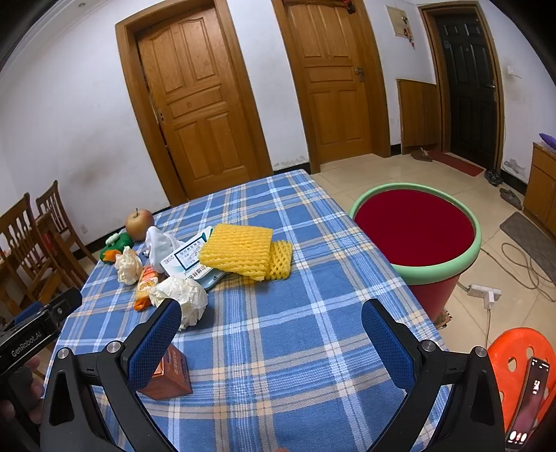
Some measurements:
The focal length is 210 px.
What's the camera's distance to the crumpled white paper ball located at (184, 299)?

Approx. 0.183 meters.

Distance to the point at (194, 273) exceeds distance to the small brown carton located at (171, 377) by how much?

Approx. 0.126 meters.

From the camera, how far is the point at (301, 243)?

Approx. 0.290 meters.

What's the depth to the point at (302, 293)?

Approx. 0.221 meters.

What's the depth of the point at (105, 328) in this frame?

Approx. 0.224 meters.

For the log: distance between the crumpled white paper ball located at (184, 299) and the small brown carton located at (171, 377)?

Approx. 0.075 meters.

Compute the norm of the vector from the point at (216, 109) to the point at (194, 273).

Approx. 1.889 meters.

